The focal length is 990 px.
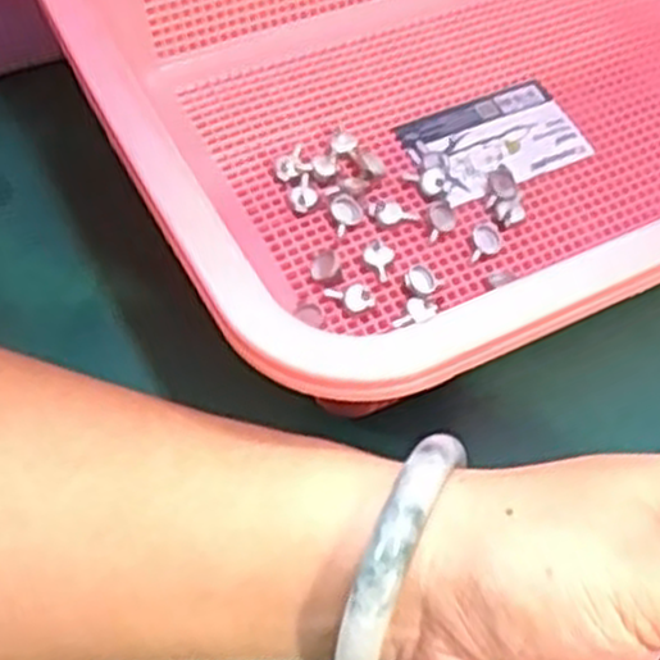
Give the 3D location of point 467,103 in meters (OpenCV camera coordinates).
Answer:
(0.056, -0.090, 0.397)

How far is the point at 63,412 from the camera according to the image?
0.839 feet

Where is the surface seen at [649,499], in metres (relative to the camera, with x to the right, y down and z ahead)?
(0.073, 0.039, 0.218)

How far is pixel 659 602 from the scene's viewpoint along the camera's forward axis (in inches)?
7.83

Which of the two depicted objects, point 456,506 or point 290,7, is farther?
point 290,7

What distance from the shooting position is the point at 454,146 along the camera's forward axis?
38.3 cm

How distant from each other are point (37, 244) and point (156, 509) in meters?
0.166

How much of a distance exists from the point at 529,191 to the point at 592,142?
0.043 metres

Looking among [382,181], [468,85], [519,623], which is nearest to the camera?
[519,623]

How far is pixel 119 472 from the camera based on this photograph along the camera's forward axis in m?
0.244

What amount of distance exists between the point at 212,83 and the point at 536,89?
12.8 centimetres

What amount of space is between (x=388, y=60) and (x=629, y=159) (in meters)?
0.106

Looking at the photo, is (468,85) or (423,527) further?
(468,85)

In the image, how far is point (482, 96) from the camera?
402 mm

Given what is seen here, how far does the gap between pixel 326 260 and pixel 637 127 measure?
0.149 meters

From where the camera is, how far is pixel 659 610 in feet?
0.653

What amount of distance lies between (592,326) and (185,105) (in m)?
0.174

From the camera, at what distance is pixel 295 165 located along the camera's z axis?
0.369 m

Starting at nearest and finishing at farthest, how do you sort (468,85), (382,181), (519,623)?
1. (519,623)
2. (382,181)
3. (468,85)

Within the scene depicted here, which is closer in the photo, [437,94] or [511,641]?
[511,641]

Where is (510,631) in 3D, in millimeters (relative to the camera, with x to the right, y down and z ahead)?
(39, 65, 208)

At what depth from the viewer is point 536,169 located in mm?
379

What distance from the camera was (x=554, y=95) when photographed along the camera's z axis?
0.405 m
